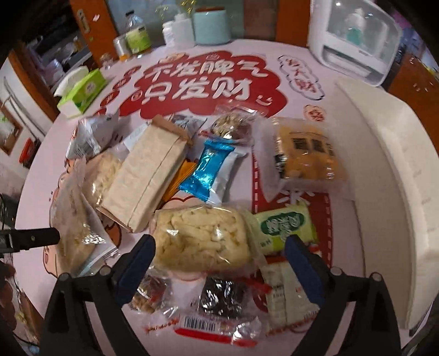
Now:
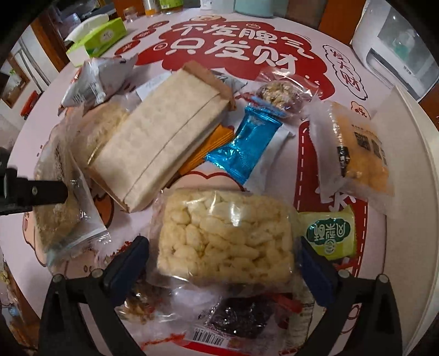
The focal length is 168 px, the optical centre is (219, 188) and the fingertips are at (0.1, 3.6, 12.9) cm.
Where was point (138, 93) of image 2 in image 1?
[125, 144]
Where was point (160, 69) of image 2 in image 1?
[139, 120]
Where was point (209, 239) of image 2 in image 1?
[186, 239]
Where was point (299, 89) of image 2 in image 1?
[247, 114]
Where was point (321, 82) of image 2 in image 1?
[274, 97]
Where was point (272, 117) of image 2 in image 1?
[226, 144]
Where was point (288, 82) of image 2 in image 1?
[237, 110]
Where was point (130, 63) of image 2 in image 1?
[114, 117]
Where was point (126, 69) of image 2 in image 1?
[112, 124]
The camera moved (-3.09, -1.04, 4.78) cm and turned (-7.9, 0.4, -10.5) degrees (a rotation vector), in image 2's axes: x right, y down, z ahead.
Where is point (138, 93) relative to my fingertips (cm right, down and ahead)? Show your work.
Match in image 1: (125, 144)
Lens distortion: too large to triangulate
Estimated depth ≈ 14.3 cm
Right of the camera ≈ -8.7 cm
Down from the camera ≈ -10.2 cm
Offset = (right, down, depth) − fingertips = (-8.7, -10.2, 14.3) − (0.1, 3.6, 12.9) = (-8.8, -13.8, 1.4) cm
Would closing now pinch that exact spot? no
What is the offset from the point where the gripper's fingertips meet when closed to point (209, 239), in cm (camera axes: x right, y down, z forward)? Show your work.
Match in image 1: (186, 239)
Lens distortion: too large to triangulate
Estimated depth ≈ 9.2 cm
Right of the camera = (x − centre x) × depth ÷ focal length = (209 − 219) × 9.2 ÷ 168 = -0.5 cm
Down from the camera = (y − centre y) × depth ÷ focal length = (239 − 188) × 9.2 ÷ 168 = 2.8 cm
Offset = (right, down, depth) − fingertips = (-0.5, 2.8, 9.2) − (0.1, 3.6, 12.9) = (-0.6, -0.8, -3.7) cm
Would closing now pinch that exact spot? maybe
